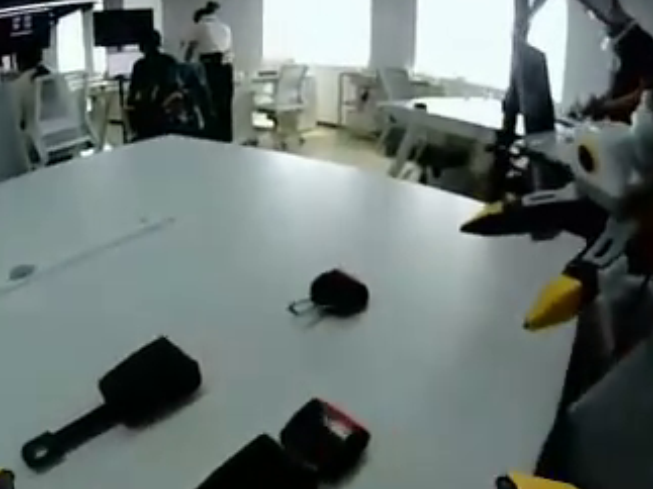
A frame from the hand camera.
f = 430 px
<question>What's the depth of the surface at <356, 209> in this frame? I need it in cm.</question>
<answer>67.2 centimeters</answer>
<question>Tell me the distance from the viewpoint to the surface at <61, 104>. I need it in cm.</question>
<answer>233.7 centimeters</answer>
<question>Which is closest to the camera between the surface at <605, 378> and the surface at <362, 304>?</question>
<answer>the surface at <605, 378></answer>
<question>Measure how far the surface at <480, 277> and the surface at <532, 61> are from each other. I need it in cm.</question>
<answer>67.8 centimeters</answer>
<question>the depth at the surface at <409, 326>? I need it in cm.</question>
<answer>40.8 centimeters</answer>
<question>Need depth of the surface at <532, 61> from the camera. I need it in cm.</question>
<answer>87.6 centimeters</answer>
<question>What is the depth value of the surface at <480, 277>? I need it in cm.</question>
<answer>50.5 centimeters</answer>
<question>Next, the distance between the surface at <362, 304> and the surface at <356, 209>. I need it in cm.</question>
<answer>26.5 centimeters</answer>
